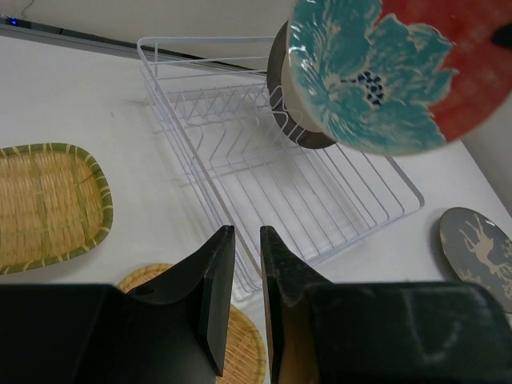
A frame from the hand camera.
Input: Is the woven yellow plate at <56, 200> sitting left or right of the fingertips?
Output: Easy: left.
